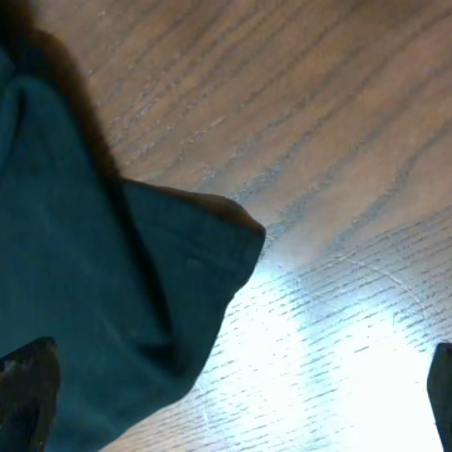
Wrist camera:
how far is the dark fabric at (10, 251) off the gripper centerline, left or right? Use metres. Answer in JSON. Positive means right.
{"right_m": -0.120}
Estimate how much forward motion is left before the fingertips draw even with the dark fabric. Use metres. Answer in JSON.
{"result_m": 0.110}
